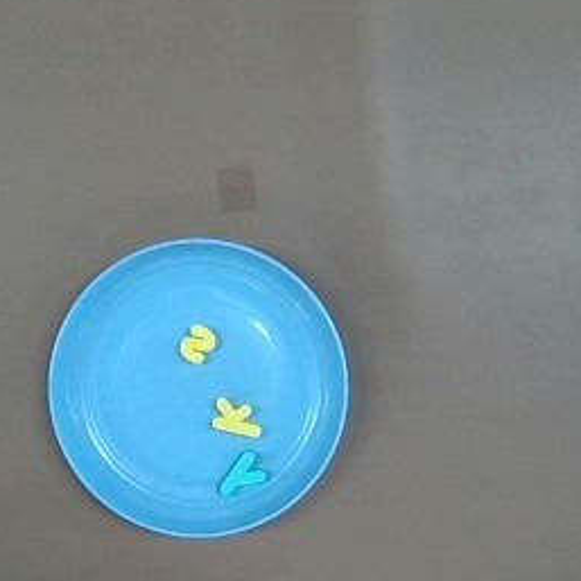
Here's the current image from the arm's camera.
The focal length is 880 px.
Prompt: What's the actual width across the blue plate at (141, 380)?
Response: 7.8 inches

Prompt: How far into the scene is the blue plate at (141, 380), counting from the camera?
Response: 23.4 inches

